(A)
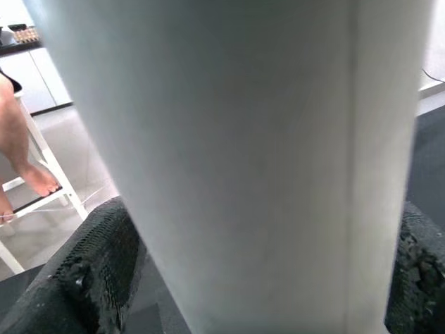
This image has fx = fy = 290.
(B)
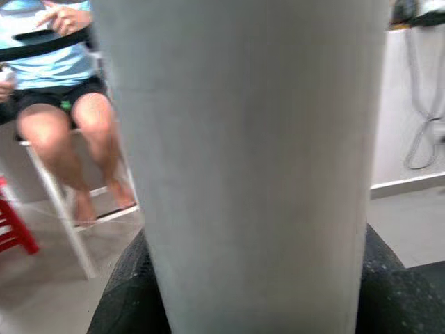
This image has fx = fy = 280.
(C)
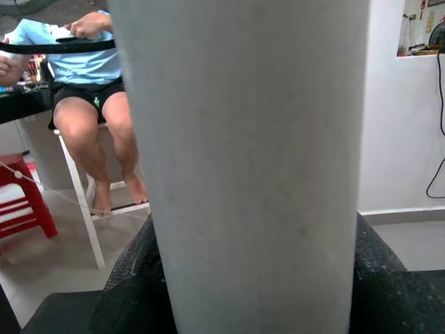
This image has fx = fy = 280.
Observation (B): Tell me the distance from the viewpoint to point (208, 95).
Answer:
5.8 centimetres
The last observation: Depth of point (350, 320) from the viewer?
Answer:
6.3 centimetres
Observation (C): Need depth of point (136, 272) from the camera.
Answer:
6.1 centimetres
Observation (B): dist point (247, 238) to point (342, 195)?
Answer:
2.4 centimetres
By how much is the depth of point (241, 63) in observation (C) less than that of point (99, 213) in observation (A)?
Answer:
2.2 centimetres
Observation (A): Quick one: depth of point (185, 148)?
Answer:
5.1 centimetres
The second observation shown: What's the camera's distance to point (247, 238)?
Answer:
6.5 centimetres
